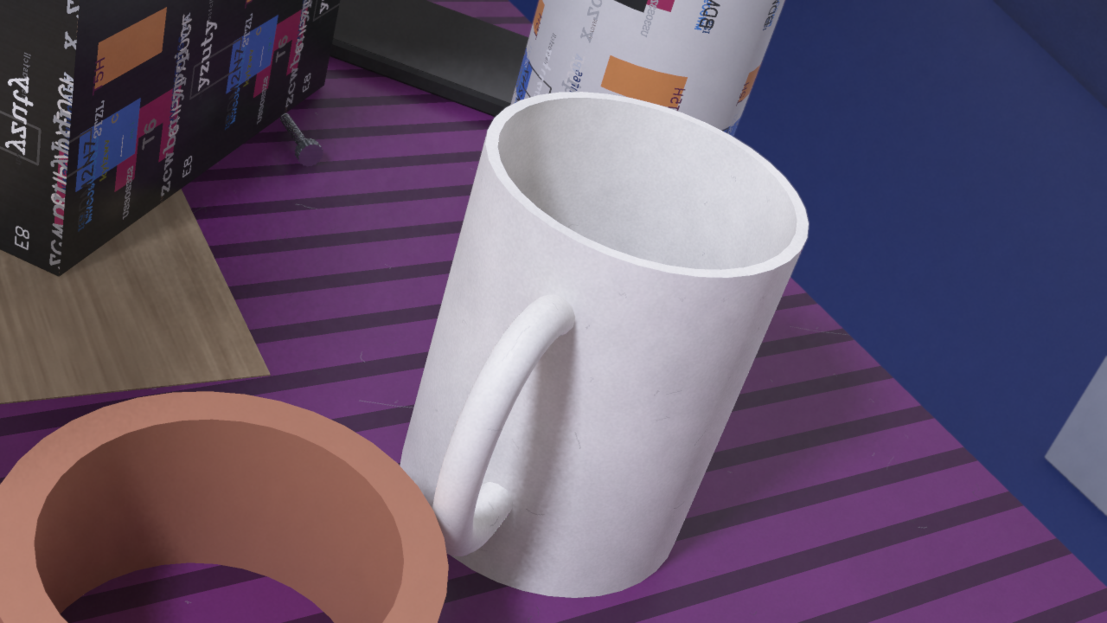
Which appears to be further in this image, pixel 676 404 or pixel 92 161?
pixel 92 161

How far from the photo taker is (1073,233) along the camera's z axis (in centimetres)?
265.5

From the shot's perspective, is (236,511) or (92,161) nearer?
(236,511)

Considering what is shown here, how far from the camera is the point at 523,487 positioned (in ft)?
1.173

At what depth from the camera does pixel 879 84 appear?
2.990 metres

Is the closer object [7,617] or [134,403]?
[7,617]

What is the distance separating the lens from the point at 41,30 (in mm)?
386

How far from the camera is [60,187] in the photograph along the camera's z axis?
41.1 centimetres

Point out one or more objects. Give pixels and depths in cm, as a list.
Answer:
- mug (612, 328): 32.6 cm

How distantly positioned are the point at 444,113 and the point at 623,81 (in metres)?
0.116

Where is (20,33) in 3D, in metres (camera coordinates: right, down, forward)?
(-0.146, -0.076, 0.389)

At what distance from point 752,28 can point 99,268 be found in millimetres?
227

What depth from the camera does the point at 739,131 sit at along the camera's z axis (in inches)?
103.74

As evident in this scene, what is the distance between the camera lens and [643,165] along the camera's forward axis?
0.392 metres

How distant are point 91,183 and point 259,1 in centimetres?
9.5

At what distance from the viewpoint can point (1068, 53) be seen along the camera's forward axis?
3351 mm

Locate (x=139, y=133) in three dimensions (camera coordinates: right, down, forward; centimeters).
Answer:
(-12.8, -5.5, 43.9)

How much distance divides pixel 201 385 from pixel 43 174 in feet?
0.251
